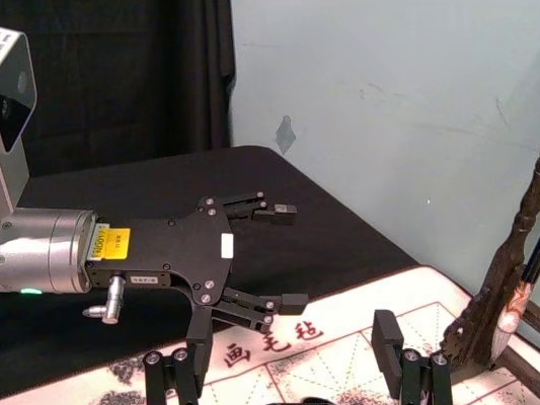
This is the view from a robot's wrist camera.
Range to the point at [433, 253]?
46.3 centimetres
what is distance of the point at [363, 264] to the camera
46.5 centimetres
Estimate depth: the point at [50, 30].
69.5 centimetres
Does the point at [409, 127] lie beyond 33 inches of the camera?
no
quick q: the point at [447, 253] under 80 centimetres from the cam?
yes
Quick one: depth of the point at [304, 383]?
33.1 centimetres
